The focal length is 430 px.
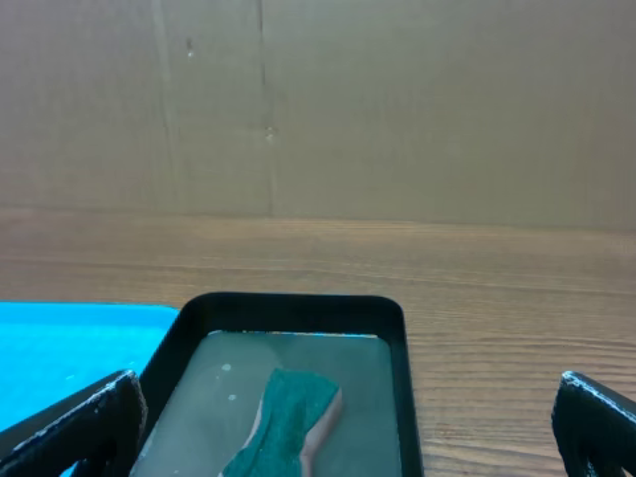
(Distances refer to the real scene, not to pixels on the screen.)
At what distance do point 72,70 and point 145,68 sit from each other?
0.354 feet

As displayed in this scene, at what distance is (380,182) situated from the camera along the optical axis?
1.996ft

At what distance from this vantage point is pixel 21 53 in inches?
24.28

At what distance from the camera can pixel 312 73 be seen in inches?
22.16

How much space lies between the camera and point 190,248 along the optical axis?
56.7cm

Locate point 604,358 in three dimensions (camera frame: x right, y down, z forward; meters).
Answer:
(0.247, 0.103, 0.352)

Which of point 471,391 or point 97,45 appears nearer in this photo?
point 471,391

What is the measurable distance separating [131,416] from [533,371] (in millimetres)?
337

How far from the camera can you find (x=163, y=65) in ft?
1.940

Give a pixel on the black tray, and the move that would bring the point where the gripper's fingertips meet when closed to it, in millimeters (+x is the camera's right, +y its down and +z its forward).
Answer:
(350, 411), offset (18, 92, 219)

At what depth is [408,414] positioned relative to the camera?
0.281 m

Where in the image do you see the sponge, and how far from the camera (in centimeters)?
(284, 418), 27.6 centimeters

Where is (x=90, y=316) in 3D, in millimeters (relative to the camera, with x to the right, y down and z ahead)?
(-216, 74, 424)

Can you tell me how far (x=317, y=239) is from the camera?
1.901 feet

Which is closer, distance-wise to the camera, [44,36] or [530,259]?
[530,259]

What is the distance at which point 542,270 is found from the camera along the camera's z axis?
1.587ft

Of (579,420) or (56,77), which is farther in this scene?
(56,77)

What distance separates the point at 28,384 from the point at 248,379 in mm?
173

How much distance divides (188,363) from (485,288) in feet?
1.010
